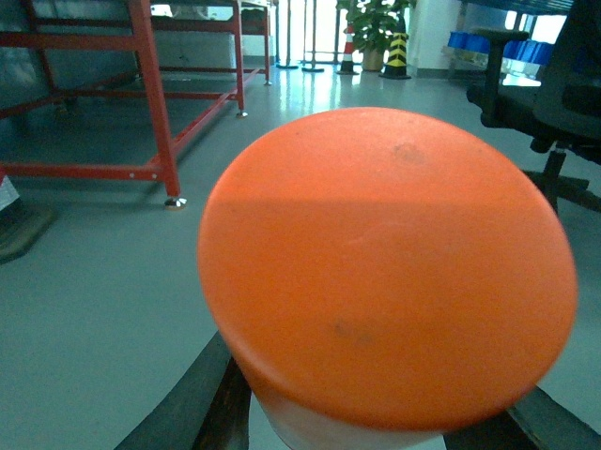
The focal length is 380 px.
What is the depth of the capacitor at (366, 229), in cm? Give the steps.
Physical size ≈ 6.1 cm
Edge pixels: (309, 115), (464, 426)
Apparent size = sqrt((464 - 309)^2 + (426 - 115)^2) = 347 px
Depth = focal length * physical size / apparent size = 380 * 6.1 / 347 = 6.7 cm
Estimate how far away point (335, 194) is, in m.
0.072
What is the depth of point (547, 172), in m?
1.327
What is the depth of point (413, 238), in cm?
6.9
